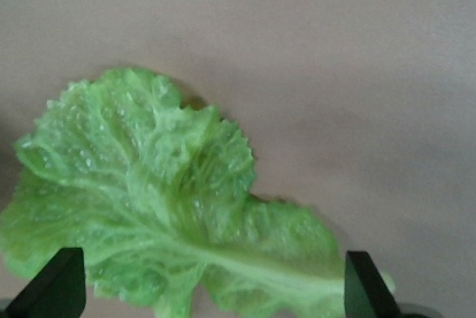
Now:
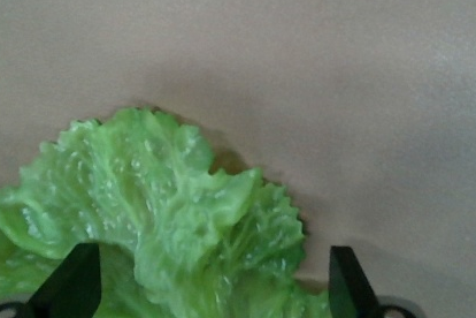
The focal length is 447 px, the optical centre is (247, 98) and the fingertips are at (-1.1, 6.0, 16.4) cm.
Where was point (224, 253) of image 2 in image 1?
[194, 175]
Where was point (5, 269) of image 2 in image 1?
[37, 195]
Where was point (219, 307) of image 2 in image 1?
[193, 213]
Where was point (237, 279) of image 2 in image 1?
[206, 193]
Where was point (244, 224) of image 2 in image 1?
[208, 152]
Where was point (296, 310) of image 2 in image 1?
[252, 215]
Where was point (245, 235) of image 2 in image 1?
[209, 161]
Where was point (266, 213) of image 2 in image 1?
[224, 143]
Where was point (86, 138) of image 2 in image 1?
[81, 95]
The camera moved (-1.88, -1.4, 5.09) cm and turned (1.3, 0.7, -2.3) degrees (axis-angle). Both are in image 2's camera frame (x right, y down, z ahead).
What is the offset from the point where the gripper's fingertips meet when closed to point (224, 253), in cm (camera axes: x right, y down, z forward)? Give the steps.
Same point in image 1: (194, 175)
Lens distortion: small
Without the rotation = (194, 175) rotated by (-1.3, -0.7, 2.3) degrees = (185, 183)
Shift in y = 183 − 253 = -70 px
Pixels from centre = 183 − 98 = 85 px
Depth = (focal length × move down − pixels from centre × move ahead) / shift = (447 × (-1.4) − 85 × 5.09) / (-70) = (-625.8 − 432.65) / (-70) = -1058.45 / (-70) = 15.1 cm
Right of the camera = (x − centre x) × depth / focal length = (224 − 247) × 15.1 / 447 = -0.8 cm
Down from the camera = (y − centre y) × depth / focal length = (253 − 98) × 15.1 / 447 = 5.2 cm
From the fingertips = (right, down, depth) − fingertips = (-0.8, 5.2, 15.1) − (-1.1, 6.0, 16.4) = (0.3, -0.8, -1.3) cm
Is that point where the fingertips would close? yes
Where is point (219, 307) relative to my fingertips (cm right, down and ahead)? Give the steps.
Same point in image 1: (193, 213)
Lens distortion: small
Without the rotation = (193, 213) rotated by (-1.3, -0.7, 2.3) degrees = (182, 222)
Shift in y = 222 − 307 = -85 px
Pixels from centre = 222 − 98 = 124 px
Depth = (focal length × move down − pixels from centre × move ahead) / shift = (447 × (-1.4) − 124 × 5.09) / (-85) = (-625.8 − 631.16) / (-85) = -1256.96 / (-85) = 14.8 cm
Right of the camera = (x − centre x) × depth / focal length = (219 − 247) × 14.8 / 447 = -0.9 cm
Down from the camera = (y − centre y) × depth / focal length = (307 − 98) × 14.8 / 447 = 6.9 cm
From the fingertips = (right, down, depth) − fingertips = (-0.9, 6.9, 14.8) − (-1.1, 6.0, 16.4) = (0.2, 0.9, -1.6) cm
Is that point where the fingertips would close? yes
